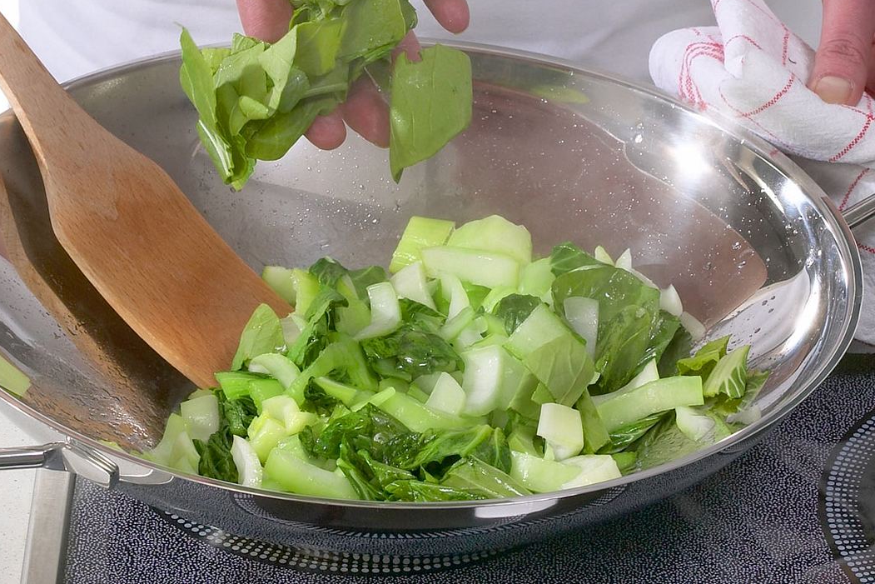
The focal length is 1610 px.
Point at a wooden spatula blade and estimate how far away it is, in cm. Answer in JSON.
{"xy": [156, 260], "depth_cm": 63.2}
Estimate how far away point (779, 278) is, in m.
0.626
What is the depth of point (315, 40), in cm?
59.3
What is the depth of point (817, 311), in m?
0.598
